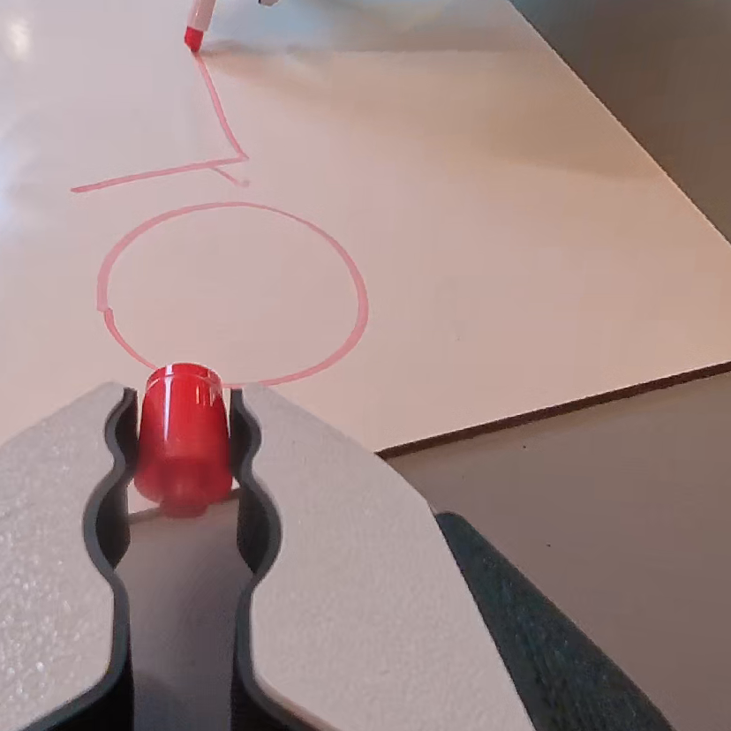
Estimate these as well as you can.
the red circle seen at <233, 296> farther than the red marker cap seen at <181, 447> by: 8.3 centimeters
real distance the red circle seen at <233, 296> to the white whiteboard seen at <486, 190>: 8.9 centimeters
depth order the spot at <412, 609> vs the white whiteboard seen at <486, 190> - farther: the white whiteboard seen at <486, 190>
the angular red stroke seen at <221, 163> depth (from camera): 23.7 centimeters
